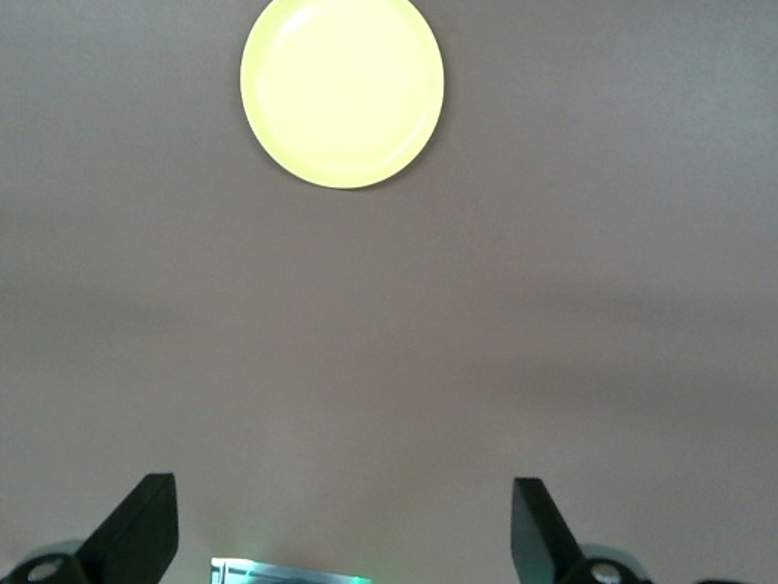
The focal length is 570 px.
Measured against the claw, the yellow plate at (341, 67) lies left.
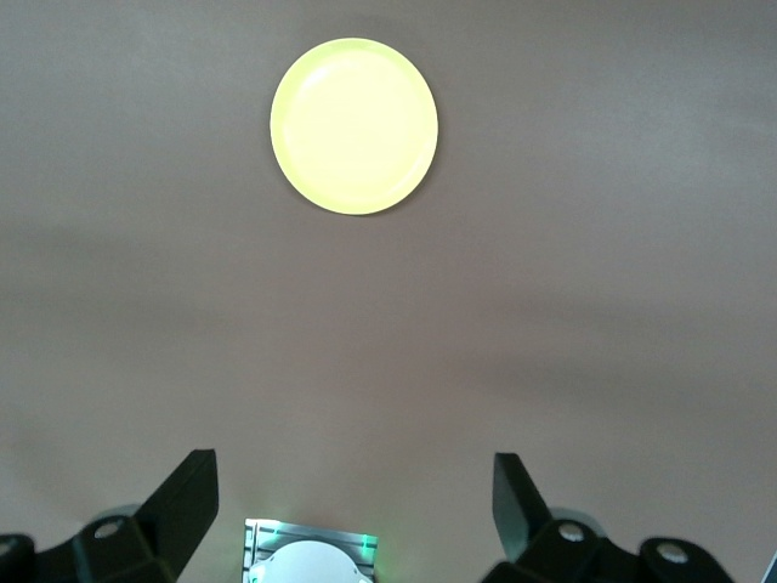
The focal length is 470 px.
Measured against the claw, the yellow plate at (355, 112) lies left.
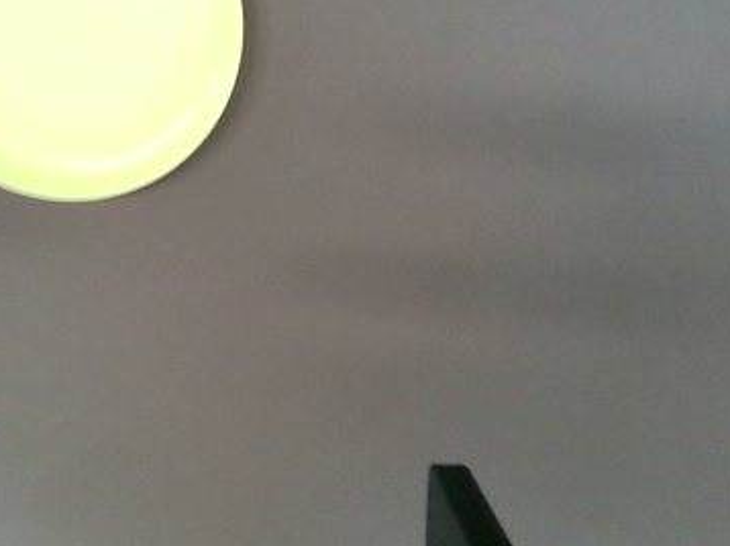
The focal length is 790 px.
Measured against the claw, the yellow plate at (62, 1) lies left.
